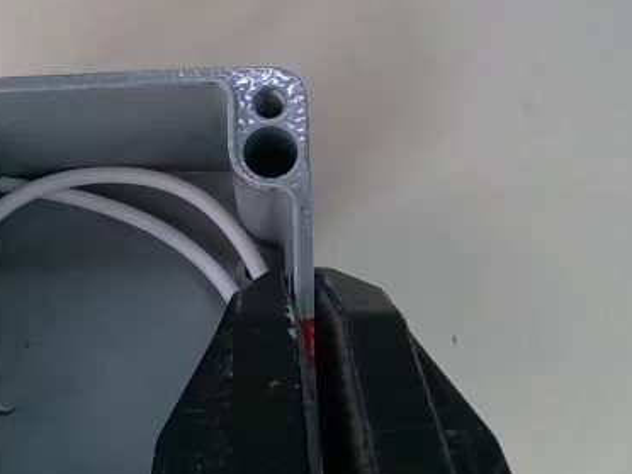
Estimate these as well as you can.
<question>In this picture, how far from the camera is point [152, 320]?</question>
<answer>I'd estimate 0.115 metres.</answer>
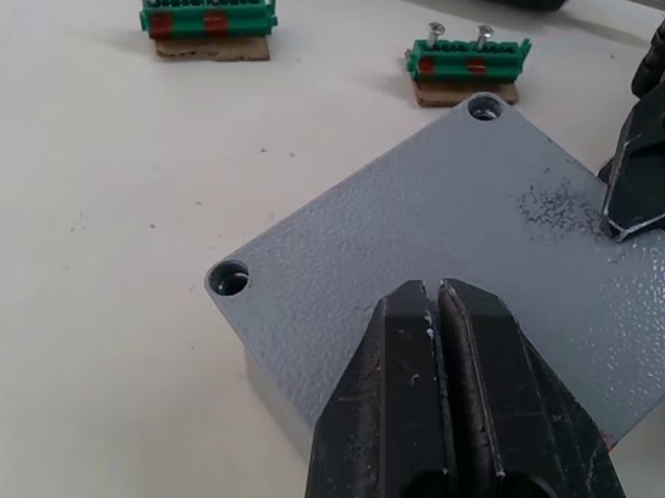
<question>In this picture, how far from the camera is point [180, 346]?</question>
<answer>I'd estimate 0.158 metres.</answer>
